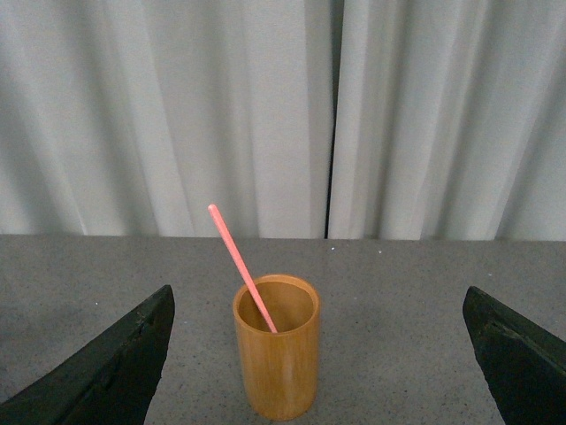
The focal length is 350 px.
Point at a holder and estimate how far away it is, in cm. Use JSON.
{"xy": [275, 359], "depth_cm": 30.2}
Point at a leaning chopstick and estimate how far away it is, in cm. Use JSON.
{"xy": [240, 263], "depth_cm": 33.1}
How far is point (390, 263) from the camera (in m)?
0.576
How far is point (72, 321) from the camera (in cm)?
47.4
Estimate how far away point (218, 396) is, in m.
0.377
